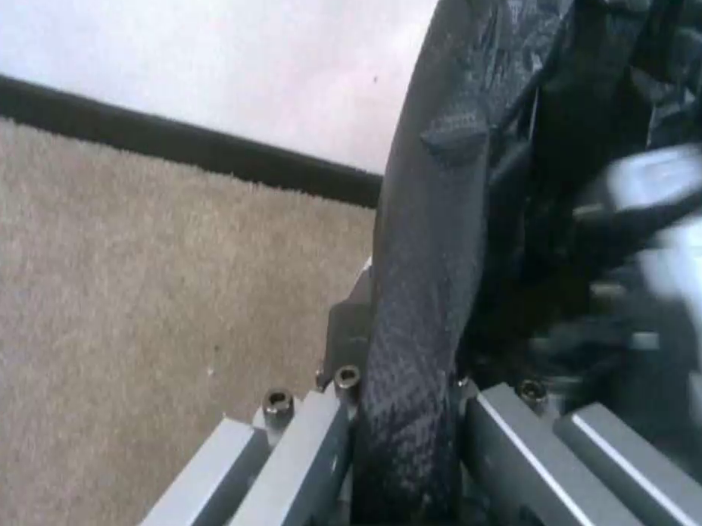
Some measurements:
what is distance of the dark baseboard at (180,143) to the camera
approx. 502 mm
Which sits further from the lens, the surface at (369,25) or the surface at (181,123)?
the surface at (181,123)
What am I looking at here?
This is a close view of metal gripper jaws with crinkled black plastic, possibly a bag, between them, with beige carpet, a dark baseboard and a whitish wall behind.
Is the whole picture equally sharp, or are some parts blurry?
It's soft overall, and the right side is noticeably blurrier than the rest.
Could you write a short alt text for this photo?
A robotic gripper holding black plastic above a beige carpet beside a pale wall.
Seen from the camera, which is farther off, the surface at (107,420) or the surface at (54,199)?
the surface at (54,199)
